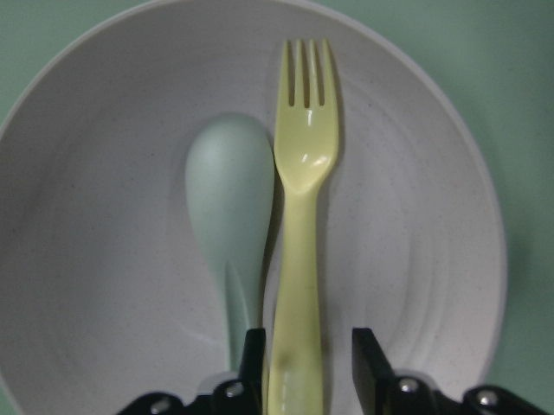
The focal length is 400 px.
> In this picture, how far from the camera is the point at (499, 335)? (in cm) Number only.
15.6
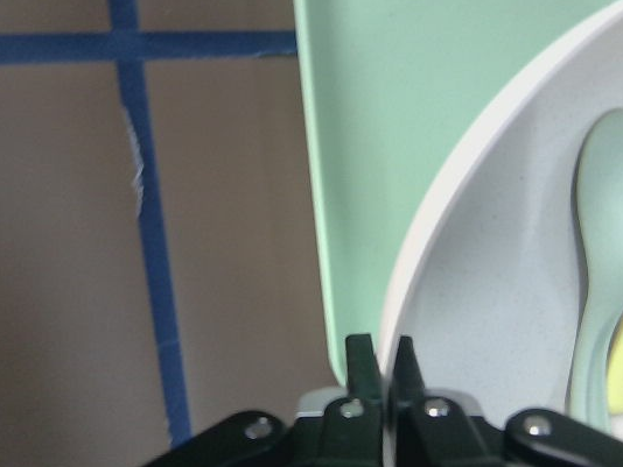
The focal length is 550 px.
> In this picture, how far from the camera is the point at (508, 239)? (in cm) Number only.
16.1
